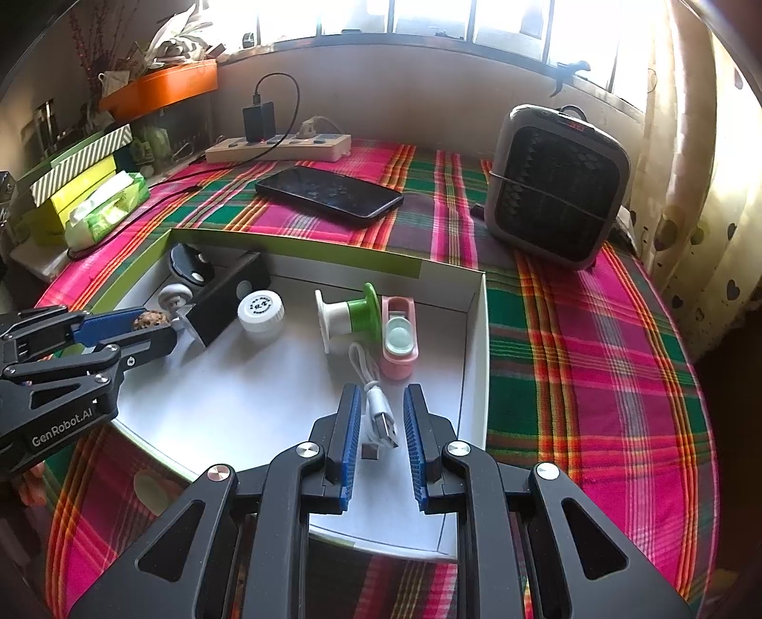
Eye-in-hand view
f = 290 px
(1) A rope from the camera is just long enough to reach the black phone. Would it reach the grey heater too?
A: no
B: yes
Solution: B
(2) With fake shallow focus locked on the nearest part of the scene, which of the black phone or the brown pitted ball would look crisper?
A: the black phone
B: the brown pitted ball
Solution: B
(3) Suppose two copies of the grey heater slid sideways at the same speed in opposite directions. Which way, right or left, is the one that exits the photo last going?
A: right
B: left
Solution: B
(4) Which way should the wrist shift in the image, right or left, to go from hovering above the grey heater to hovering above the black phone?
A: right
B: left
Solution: B
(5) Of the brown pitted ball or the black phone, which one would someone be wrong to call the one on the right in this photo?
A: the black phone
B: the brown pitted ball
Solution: B
